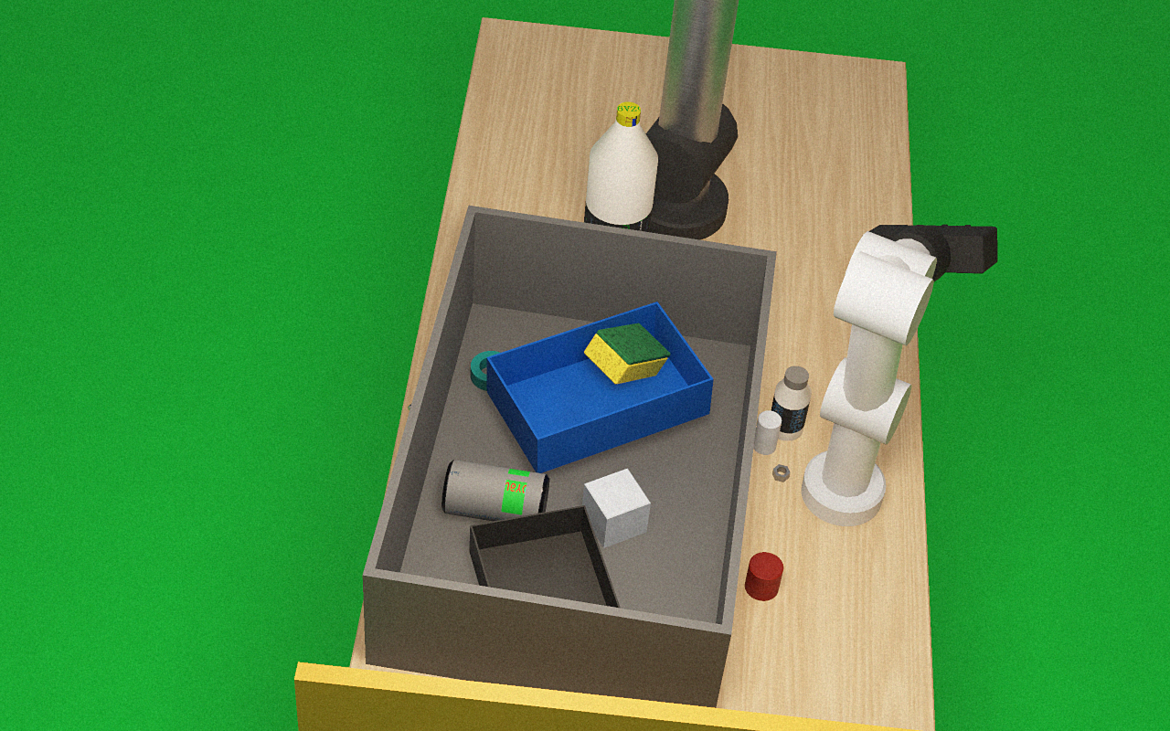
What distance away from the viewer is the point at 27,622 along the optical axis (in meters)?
3.097

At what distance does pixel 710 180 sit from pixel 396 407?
3.148 feet

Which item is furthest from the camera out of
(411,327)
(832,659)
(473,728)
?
(411,327)

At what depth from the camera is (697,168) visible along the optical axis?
2.581m

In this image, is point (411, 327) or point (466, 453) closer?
point (466, 453)

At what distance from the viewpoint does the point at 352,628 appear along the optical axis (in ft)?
10.270

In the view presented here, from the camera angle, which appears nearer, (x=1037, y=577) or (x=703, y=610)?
(x=703, y=610)

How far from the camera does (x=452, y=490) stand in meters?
2.285

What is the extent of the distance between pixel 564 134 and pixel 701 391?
2.045 feet

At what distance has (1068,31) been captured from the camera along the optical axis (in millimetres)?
4362

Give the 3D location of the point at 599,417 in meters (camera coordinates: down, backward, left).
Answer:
(0.062, -2.308, -0.017)

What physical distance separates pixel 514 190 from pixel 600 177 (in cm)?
33.0

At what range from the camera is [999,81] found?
4.220 metres

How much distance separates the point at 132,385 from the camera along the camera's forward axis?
3.456m

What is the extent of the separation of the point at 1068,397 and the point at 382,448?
4.203ft

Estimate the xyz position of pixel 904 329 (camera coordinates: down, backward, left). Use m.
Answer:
(-0.038, -2.039, -0.340)

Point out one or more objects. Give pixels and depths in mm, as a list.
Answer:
- nut (781,470): 2412 mm
- bottle (792,402): 2398 mm

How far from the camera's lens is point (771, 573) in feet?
7.381
